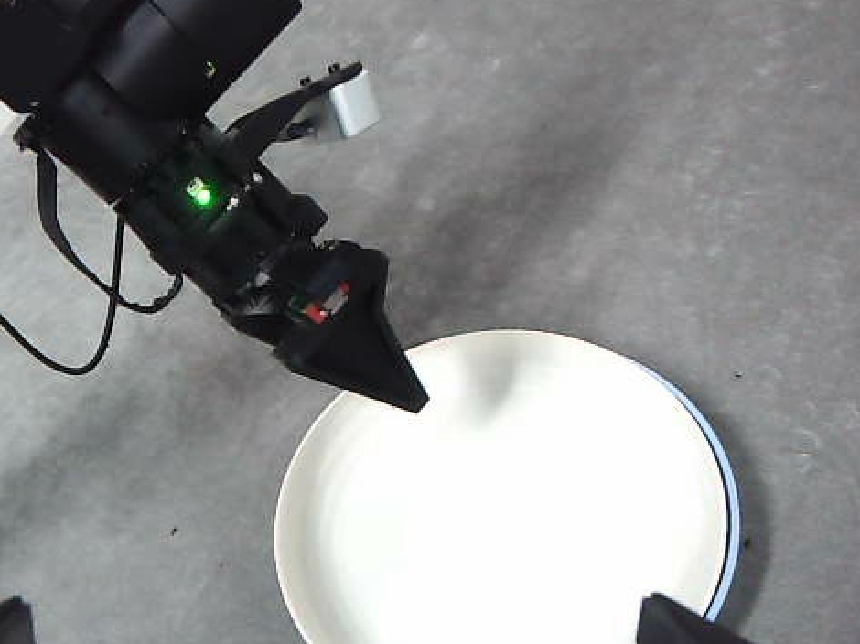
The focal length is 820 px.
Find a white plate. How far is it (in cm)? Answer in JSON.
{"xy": [504, 538], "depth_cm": 39.6}
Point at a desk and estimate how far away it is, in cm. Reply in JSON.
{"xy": [650, 171], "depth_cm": 48.8}
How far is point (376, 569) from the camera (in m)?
0.409
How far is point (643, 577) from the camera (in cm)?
36.3
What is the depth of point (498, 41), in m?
0.609
